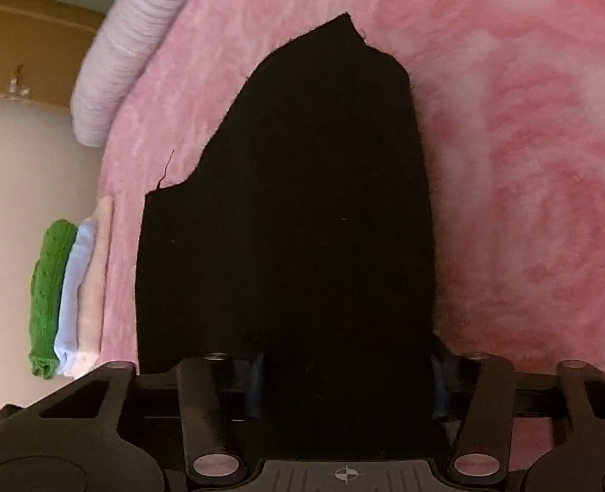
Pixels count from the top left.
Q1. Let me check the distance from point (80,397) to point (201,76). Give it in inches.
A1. 19.6

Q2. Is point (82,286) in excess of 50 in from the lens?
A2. no

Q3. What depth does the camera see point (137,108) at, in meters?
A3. 0.850

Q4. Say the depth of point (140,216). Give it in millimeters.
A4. 630

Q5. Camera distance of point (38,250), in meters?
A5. 1.586

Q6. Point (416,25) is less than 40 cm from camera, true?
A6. yes

